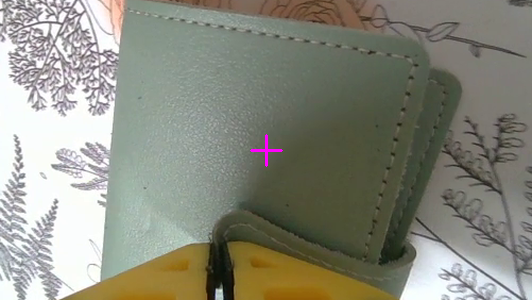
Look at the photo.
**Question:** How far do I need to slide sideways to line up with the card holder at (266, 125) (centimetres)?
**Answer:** right by 0.9cm

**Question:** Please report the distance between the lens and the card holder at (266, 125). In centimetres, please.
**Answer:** about 8.7cm

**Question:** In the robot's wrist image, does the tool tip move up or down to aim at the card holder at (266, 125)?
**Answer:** up

